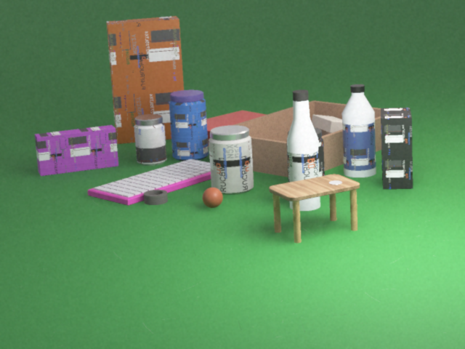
Query: The box located at (143, 70) or the jar located at (231, 159): which one is farther away from the camera?
Result: The box is further away.
Query: Point (407, 170) or point (192, 310): which one is farther away from the camera?
Result: Point (407, 170) is further away.
Query: Point (410, 72) or point (22, 273): which one is farther away from the camera?
Result: Point (410, 72) is further away.
Query: Point (154, 234) or point (417, 152): which one is farther away from the camera?
Result: Point (417, 152) is further away.
Query: Can you tell how far point (251, 169) is from the camera, in feet? A rough figure will do.
Result: It's roughly 8 feet from the lens.
